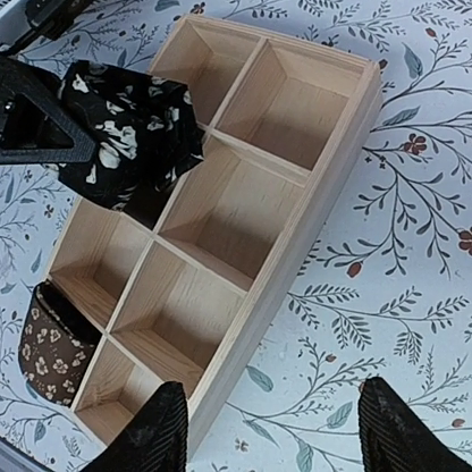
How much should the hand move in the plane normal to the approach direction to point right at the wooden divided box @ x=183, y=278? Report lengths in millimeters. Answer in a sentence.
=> Move 61 mm left and 80 mm down.
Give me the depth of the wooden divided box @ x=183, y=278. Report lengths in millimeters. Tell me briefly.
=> About 270 mm from the camera.
